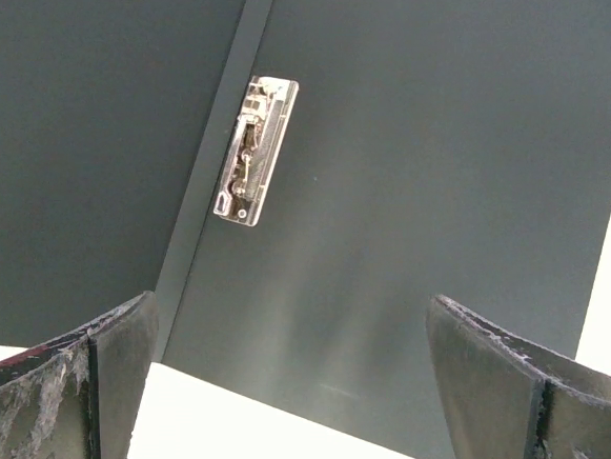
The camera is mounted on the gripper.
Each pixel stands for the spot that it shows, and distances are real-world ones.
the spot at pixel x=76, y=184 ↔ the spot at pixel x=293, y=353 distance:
0.16 m.
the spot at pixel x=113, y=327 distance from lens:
0.11 m.
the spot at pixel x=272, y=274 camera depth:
0.29 m.
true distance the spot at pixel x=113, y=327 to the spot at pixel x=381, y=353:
0.19 m.
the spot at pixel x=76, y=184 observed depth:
0.26 m.
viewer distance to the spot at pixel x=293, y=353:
0.28 m.
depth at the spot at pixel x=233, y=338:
0.29 m.
